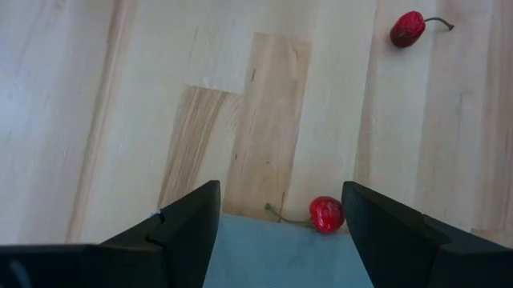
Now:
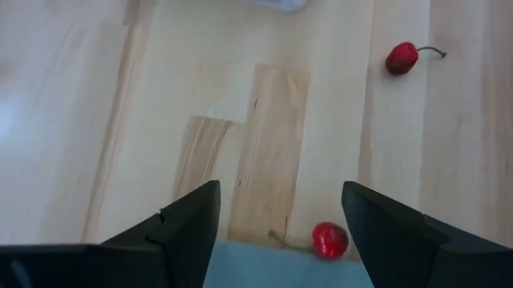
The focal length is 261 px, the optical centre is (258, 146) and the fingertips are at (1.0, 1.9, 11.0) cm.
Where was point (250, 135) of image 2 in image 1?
[247, 107]
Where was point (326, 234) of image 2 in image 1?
[323, 207]
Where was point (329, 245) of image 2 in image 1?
[326, 219]
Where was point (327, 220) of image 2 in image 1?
[325, 194]
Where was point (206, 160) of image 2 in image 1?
[201, 133]
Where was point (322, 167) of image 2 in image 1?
[321, 142]
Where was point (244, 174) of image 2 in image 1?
[240, 148]
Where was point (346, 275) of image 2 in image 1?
[341, 252]
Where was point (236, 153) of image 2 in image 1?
[232, 125]
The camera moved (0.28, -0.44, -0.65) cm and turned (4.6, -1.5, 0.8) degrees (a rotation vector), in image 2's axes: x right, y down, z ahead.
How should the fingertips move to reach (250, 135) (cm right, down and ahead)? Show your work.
Match in image 1: (247, 107)
Lens distortion: small
Without the rotation = (247, 107) rotated by (-4.6, 1.5, -0.8) degrees = (254, 128)
Parallax in y = 128 − 135 = -7 px, too small to triangulate
Estimated depth ≈ 19.3 cm
Right of the camera = (x − centre x) × depth ÷ focal length = (250 − 258) × 19.3 ÷ 261 = -0.6 cm
Down from the camera = (y − centre y) × depth ÷ focal length = (135 − 146) × 19.3 ÷ 261 = -0.8 cm
From the fingertips = (right, down, depth) − fingertips = (-0.6, -0.8, 19.3) − (1.0, 1.9, 11.0) = (-1.6, -2.7, 8.3) cm
Is that point where the fingertips would close? no
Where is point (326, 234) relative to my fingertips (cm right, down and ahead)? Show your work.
Match in image 1: (323, 207)
Lens distortion: small
Without the rotation = (323, 207) rotated by (-4.6, 1.5, -0.8) degrees = (333, 229)
Parallax in x = 333 − 326 = 7 px, too small to triangulate
Estimated depth ≈ 17.1 cm
Right of the camera = (x − centre x) × depth ÷ focal length = (326 − 258) × 17.1 ÷ 261 = 4.5 cm
Down from the camera = (y − centre y) × depth ÷ focal length = (234 − 146) × 17.1 ÷ 261 = 5.8 cm
From the fingertips = (right, down, depth) − fingertips = (4.5, 5.8, 17.1) − (1.0, 1.9, 11.0) = (3.5, 3.9, 6.1) cm
Is that point where the fingertips would close? no
